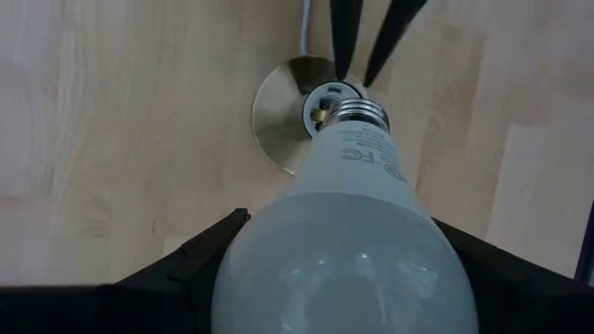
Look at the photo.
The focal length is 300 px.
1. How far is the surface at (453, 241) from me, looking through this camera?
I'd say 76 millimeters.
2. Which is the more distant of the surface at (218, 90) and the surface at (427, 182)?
That would be the surface at (427, 182).
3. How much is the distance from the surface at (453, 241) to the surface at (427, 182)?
approx 209 millimeters
